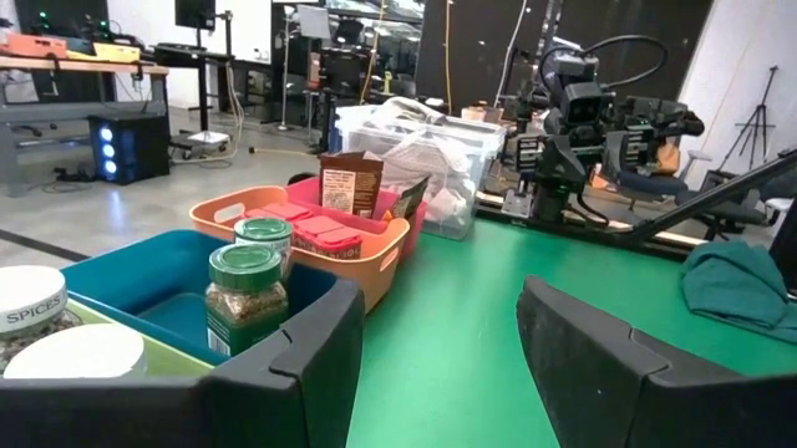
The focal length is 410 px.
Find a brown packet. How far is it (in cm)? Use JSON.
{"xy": [350, 172], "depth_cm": 54.3}
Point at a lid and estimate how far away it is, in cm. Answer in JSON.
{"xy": [244, 265], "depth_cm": 27.2}
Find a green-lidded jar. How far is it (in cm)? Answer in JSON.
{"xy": [247, 298], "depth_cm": 27.5}
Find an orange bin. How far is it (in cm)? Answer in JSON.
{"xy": [217, 213], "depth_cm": 46.0}
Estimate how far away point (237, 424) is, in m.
0.041
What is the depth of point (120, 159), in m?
3.563
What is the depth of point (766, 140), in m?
4.575
